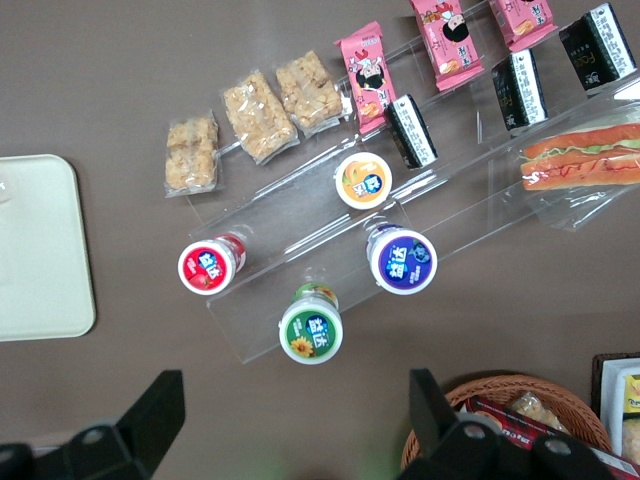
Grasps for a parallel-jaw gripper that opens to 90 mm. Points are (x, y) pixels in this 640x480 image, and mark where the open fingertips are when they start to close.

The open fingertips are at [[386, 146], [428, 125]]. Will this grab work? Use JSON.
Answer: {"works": true}

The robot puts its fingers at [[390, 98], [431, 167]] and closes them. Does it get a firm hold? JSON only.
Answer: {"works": true}

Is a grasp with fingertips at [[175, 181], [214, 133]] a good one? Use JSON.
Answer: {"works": false, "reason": "finger_hits_object"}

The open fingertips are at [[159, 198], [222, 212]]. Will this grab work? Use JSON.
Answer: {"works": false, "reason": "slips"}

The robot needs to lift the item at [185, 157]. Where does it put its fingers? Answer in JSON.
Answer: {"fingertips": [[164, 158], [224, 153]]}

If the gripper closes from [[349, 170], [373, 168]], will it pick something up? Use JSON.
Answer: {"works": false, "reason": "too_narrow"}

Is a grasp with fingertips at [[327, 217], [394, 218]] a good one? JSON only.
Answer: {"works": false, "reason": "slips"}

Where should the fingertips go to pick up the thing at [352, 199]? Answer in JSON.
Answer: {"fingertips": [[321, 181], [400, 184]]}

